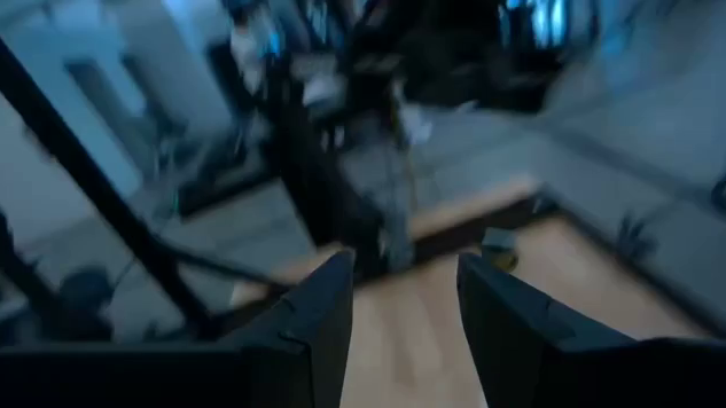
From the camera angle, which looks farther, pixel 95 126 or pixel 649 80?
pixel 95 126

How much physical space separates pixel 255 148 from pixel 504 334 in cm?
109.8

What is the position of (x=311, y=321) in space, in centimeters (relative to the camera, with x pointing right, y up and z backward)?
(-0.9, -2.1, -6.6)

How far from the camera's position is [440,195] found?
2.430m

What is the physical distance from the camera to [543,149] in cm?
245.1

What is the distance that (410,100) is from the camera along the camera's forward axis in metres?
0.320

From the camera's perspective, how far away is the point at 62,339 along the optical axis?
2.363 ft

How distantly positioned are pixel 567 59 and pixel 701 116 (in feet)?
8.240

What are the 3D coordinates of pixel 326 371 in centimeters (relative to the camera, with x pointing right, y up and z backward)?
(-0.7, -3.3, -7.4)

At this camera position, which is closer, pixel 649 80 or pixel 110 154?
pixel 649 80

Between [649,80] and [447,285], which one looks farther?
[649,80]

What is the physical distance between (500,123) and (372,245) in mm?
2725

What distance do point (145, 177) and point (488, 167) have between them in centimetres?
410.2

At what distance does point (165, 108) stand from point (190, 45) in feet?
2.701

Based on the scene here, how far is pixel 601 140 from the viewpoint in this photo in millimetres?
2271

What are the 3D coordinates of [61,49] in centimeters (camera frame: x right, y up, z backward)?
(-335.8, 171.7, -414.6)

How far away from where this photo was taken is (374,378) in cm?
54.5

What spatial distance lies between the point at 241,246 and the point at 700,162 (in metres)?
2.742

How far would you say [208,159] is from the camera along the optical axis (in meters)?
1.181

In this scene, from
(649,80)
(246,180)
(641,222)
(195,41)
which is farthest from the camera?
(195,41)

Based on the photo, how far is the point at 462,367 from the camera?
1.672 feet

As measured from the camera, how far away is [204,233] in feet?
10.511

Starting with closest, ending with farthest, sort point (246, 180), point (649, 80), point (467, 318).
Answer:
point (467, 318) → point (246, 180) → point (649, 80)
